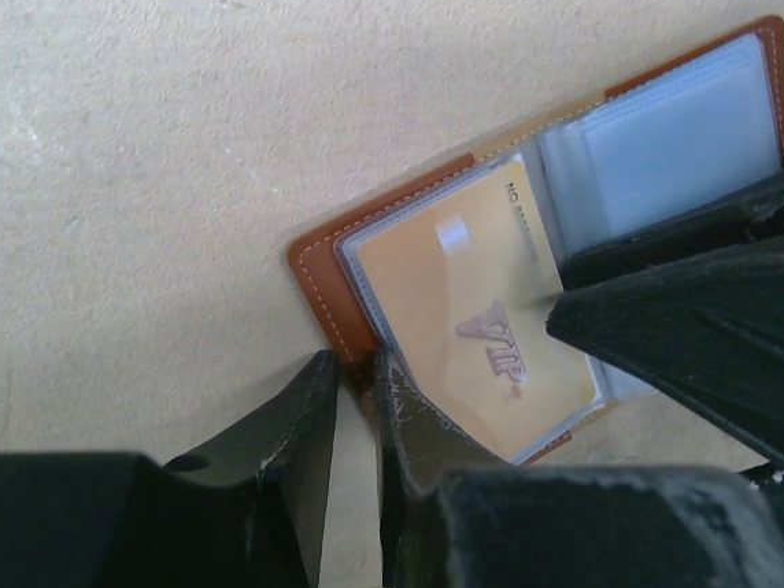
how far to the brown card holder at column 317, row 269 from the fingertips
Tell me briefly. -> Around 2.7 cm to the brown card holder.
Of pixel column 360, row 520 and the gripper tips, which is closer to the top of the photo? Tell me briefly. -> The gripper tips are closer to the top edge than pixel column 360, row 520.
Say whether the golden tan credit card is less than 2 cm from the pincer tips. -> No
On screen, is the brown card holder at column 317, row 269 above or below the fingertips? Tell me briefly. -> In the image, the brown card holder at column 317, row 269 is above the fingertips.
